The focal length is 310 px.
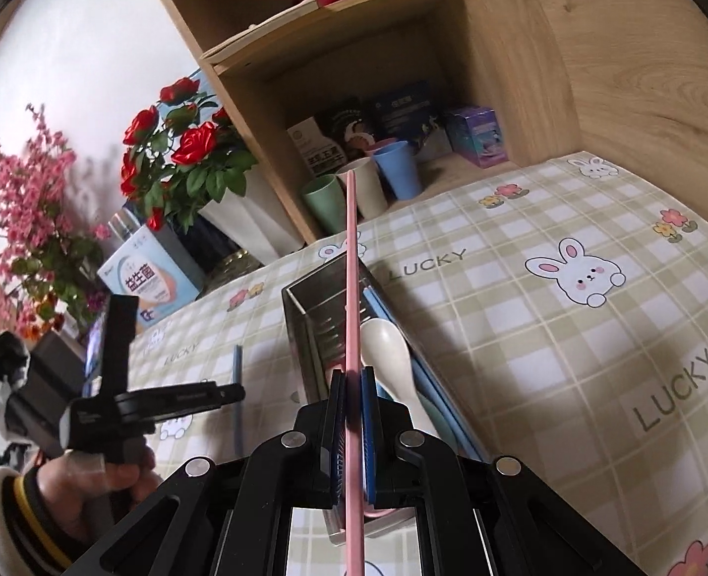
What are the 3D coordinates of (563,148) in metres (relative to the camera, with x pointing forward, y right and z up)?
(0.409, 0.371, 0.253)

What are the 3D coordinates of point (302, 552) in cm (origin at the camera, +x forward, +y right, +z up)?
(14.5, -3.4, -17.4)

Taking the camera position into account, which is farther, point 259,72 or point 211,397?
point 259,72

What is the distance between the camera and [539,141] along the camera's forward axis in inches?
16.17

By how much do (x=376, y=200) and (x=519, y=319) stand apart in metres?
0.39

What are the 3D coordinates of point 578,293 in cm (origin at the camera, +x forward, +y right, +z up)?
(21.0, 19.1, -0.1)

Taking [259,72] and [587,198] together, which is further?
[259,72]

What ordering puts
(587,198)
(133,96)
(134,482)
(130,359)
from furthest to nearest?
(133,96) → (130,359) → (587,198) → (134,482)

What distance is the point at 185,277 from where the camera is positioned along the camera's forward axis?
0.67m

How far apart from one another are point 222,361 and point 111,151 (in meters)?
0.92

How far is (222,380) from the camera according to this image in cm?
33.6

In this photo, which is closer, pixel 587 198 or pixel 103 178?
pixel 587 198

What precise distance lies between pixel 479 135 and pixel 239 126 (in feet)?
1.40

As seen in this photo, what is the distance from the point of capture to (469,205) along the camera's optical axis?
15.89 inches

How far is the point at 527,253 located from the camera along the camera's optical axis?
0.28 m

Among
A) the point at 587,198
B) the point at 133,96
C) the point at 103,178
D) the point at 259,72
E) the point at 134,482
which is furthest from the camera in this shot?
the point at 103,178

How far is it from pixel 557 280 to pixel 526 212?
0.453ft

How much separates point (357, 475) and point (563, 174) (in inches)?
19.13

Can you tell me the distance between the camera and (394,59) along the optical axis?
1.984 ft

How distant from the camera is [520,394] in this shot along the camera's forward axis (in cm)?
17.5

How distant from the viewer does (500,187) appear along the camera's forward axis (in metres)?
0.41

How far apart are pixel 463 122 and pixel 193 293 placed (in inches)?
28.49

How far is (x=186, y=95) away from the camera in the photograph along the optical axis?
412 mm
